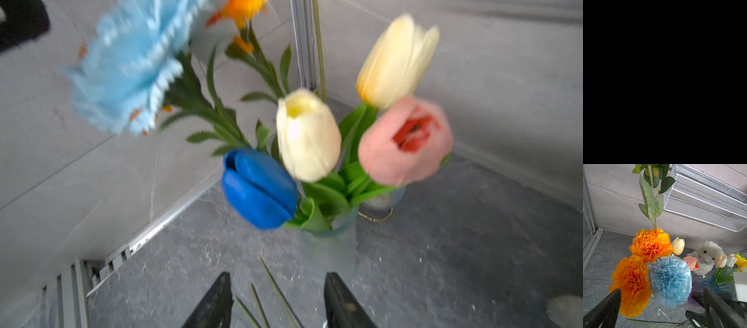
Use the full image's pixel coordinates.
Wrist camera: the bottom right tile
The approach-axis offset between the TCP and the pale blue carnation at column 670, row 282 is 1.2 inches.
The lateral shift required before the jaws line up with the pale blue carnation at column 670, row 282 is 0.5 inches to the right.
